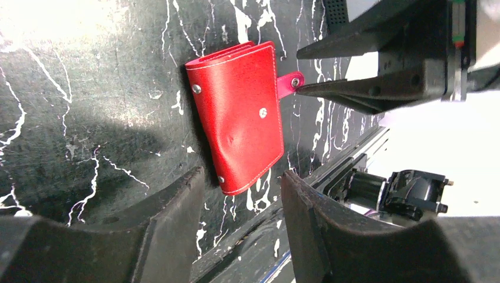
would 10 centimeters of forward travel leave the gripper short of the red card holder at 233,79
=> no
